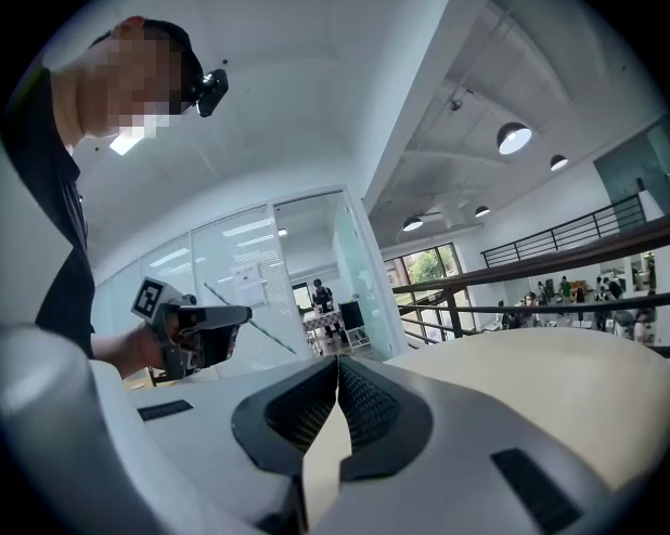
Q: The surface at 325,335: how much farther than the surface at 216,248 in m?
A: By about 2.29 m.
Q: distance from camera to the surface at 442,256 in m?
A: The surface at 442,256 sits about 5.44 m away.
Q: Determine whether the surface at 472,350 or the surface at 360,339 is closer to the camera.
A: The surface at 472,350 is closer to the camera.
Q: I need to know which of the surface at 448,194 and the surface at 406,183 is farther from the camera.
A: It would be the surface at 448,194.
